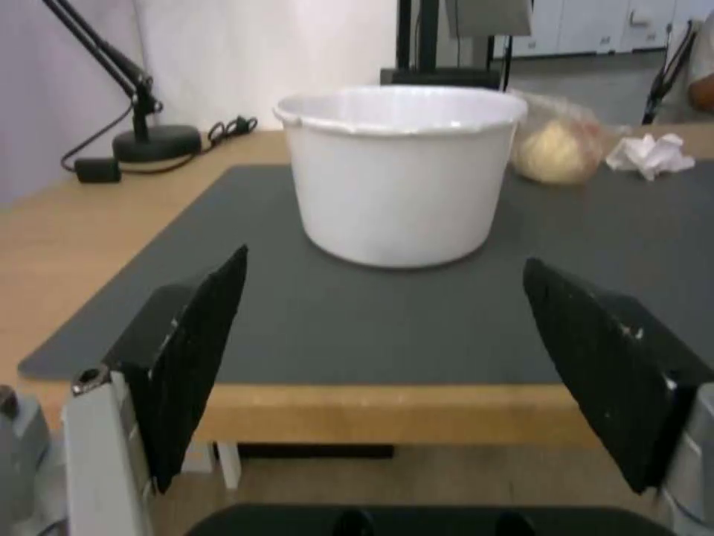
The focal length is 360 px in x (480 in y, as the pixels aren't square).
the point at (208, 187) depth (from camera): 46.7 cm
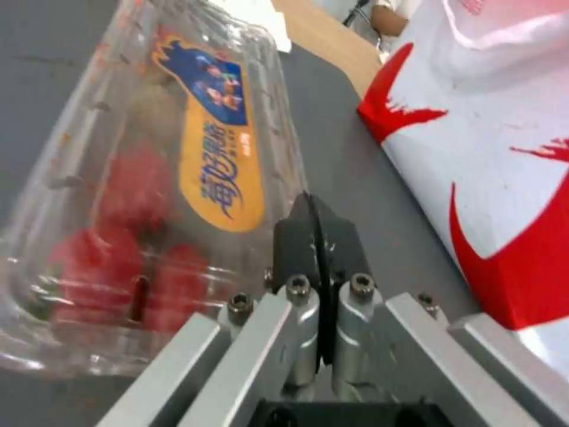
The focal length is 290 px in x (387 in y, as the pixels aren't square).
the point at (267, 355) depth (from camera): 7.2 cm
